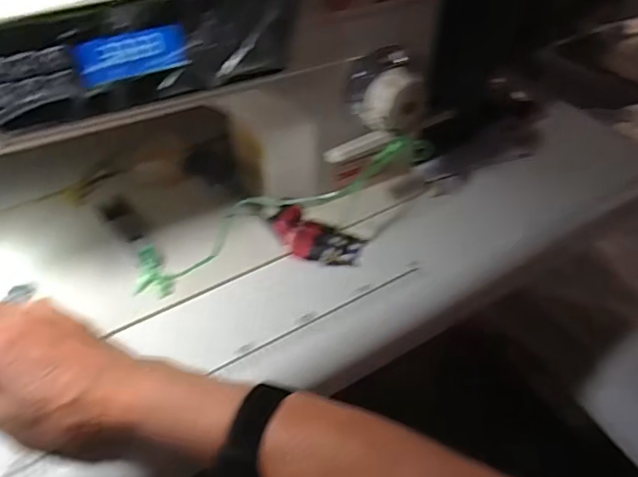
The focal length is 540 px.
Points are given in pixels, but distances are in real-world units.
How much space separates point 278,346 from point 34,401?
0.15m

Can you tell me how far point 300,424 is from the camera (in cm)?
28.2

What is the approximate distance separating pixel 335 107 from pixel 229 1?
122 mm

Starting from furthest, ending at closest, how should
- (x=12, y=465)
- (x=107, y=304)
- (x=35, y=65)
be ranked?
(x=107, y=304)
(x=12, y=465)
(x=35, y=65)

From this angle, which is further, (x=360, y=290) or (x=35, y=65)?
(x=360, y=290)

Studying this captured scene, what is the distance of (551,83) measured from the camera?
4.822ft

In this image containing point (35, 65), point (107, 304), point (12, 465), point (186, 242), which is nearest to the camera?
point (35, 65)

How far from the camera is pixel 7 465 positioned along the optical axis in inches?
12.43

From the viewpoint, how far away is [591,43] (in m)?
1.76

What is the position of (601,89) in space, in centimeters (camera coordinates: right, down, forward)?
(69.4, -36.6, 132.3)

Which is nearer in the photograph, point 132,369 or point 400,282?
point 132,369

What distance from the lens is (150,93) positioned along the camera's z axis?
0.33m

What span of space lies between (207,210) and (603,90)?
1211 millimetres

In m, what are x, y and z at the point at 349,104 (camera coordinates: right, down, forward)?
(0.023, -0.104, 0.415)

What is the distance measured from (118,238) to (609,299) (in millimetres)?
520

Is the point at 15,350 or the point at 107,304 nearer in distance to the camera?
the point at 15,350

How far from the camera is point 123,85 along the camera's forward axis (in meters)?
0.32

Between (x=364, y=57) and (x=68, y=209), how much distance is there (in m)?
0.28

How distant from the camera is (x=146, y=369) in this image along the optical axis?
1.047ft

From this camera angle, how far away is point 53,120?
12.14 inches

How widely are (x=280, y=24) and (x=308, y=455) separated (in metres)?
0.26

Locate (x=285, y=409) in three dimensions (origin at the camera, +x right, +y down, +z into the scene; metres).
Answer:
(-0.018, 0.092, 0.291)

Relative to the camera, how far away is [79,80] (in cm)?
29.9
